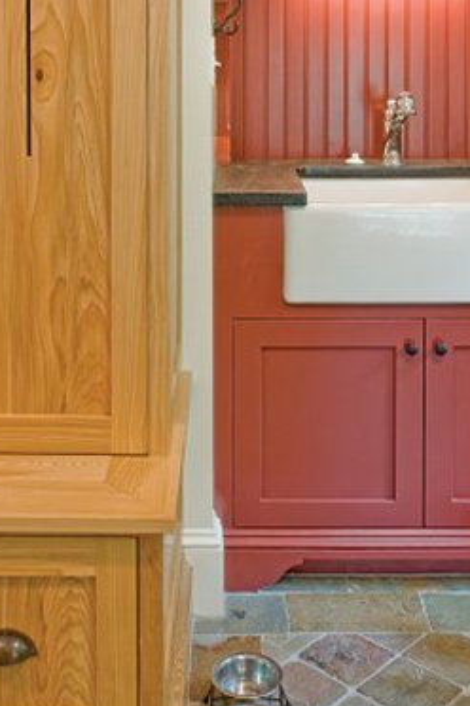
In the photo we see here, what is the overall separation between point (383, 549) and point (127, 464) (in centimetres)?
109

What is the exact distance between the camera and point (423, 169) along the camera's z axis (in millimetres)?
3218

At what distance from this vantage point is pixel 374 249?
9.08 feet

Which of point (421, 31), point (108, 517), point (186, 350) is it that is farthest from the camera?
point (421, 31)

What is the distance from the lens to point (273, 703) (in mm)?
2263

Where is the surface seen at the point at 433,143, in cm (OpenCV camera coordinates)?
(59, -62, 346)

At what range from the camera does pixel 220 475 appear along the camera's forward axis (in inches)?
112

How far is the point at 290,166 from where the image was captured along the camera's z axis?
331 centimetres

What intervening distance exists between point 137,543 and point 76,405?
1.05ft

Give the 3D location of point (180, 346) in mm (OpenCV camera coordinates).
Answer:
(-122, -16, 2657)

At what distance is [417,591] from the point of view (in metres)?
2.86

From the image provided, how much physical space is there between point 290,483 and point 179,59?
41.6 inches

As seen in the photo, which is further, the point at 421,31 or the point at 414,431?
the point at 421,31

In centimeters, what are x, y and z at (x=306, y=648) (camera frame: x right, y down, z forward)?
(15, 62, 255)

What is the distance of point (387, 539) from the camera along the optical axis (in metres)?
2.89

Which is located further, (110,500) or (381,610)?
(381,610)

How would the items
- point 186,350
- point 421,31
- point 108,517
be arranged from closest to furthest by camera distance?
point 108,517, point 186,350, point 421,31

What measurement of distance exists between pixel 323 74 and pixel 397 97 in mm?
230

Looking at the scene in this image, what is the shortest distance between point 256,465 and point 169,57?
118 centimetres

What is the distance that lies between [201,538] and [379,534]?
46cm

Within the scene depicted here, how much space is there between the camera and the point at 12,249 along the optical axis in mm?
1976

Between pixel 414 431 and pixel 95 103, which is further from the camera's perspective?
pixel 414 431

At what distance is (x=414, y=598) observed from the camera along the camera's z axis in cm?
281
